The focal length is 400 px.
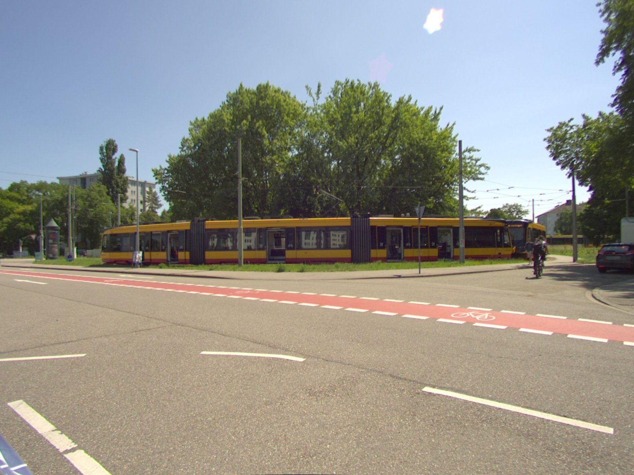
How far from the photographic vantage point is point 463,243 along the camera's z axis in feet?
83.0

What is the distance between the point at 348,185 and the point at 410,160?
32.7 ft

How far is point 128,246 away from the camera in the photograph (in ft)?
105

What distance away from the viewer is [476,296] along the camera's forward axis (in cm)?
1110

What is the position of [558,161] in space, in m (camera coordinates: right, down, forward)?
(16.87, -5.16, 28.40)

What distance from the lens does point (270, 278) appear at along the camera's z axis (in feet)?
62.1

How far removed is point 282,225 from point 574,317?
20787 mm

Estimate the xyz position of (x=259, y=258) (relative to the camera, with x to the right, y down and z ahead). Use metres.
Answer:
(-4.02, 1.43, 27.23)

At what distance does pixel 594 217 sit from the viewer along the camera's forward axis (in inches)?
2562

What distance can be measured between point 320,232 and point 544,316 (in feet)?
63.7

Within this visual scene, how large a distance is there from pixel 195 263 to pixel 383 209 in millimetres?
20311

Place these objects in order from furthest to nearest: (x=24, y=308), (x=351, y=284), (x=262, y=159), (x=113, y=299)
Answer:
(x=262, y=159), (x=351, y=284), (x=113, y=299), (x=24, y=308)

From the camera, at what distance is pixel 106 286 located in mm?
15899

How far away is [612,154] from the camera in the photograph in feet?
81.9

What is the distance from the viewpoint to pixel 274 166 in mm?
39621

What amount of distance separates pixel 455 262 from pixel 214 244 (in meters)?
17.8

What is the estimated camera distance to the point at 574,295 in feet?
37.6

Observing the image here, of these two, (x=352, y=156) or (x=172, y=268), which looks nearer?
(x=172, y=268)

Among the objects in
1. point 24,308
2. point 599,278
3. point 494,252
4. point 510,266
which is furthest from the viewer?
point 494,252

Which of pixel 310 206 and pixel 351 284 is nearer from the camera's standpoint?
pixel 351 284

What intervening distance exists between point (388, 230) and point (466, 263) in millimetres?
6200

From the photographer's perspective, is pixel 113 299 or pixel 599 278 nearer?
pixel 113 299

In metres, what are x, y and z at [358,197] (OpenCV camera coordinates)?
(4.03, -3.88, 39.43)
